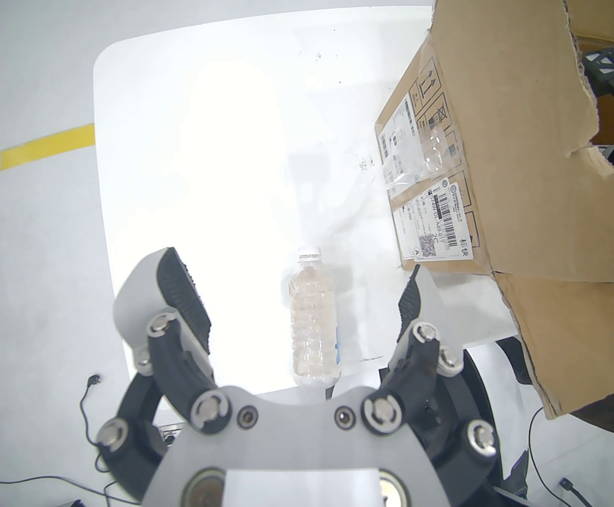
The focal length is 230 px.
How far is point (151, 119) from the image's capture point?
339 mm

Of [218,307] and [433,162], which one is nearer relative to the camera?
[433,162]

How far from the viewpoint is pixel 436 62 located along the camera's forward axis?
7.41 inches

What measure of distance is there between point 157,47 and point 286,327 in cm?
49.2

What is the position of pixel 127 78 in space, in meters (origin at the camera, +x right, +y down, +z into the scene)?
(-0.273, -0.285, 0.339)

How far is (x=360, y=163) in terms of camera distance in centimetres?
35.5

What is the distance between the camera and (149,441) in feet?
0.21

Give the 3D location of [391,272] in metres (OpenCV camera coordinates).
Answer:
(0.145, 0.025, 0.353)

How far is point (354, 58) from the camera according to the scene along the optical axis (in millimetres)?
359

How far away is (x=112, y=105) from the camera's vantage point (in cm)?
33.6

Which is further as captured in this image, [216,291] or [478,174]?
[216,291]

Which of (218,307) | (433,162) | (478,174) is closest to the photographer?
(478,174)

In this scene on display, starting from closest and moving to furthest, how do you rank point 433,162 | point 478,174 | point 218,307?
point 478,174 → point 433,162 → point 218,307

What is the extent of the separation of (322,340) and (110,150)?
0.42m

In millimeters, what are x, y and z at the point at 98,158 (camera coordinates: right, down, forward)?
(-309, -151, 334)

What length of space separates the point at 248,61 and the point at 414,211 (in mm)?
346

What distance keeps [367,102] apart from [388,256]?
0.25m

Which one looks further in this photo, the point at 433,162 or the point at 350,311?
the point at 350,311

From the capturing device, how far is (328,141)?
35.3 centimetres

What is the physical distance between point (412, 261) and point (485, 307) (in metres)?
0.17

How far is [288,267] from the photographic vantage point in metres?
0.34

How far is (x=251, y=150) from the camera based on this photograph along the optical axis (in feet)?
1.14

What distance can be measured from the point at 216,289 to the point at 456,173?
0.32 m
